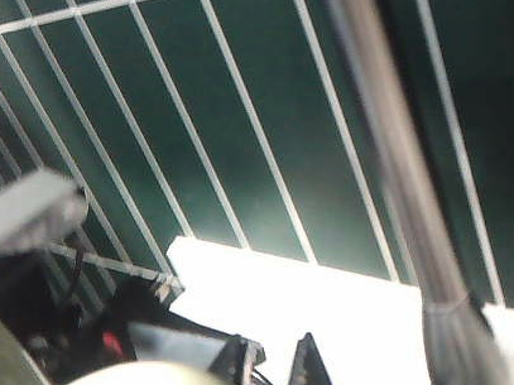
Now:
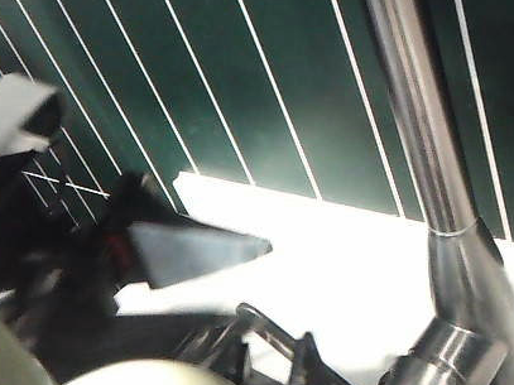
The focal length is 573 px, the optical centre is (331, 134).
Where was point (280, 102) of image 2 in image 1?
[275, 169]
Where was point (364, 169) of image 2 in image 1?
[357, 234]
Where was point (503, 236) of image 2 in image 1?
[495, 303]
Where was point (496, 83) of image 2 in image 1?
[483, 158]
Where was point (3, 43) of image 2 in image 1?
[4, 113]
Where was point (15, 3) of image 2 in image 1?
[18, 75]
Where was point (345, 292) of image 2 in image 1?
[342, 360]
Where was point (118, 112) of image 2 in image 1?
[116, 179]
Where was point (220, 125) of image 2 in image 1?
[215, 192]
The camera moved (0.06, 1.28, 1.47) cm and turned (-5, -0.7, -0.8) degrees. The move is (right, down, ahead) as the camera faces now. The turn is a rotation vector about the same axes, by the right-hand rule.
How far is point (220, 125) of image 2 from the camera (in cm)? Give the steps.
In image 1: (215, 192)
Lens distortion: small
With the camera's turn undone = (215, 192) rotated by (5, 0.7, 0.8) degrees = (222, 140)
Disparity in y = 140 - 125 = 15 px
Pixels from centre = 140 - 134 = 6 px
Depth = (focal length · move down - pixels from centre · move ahead) / disparity = (573 · 1.28 - 6 · 1.47) / 15 = (733.44 - 8.82) / 15 = 724.62 / 15 = 48.3 cm
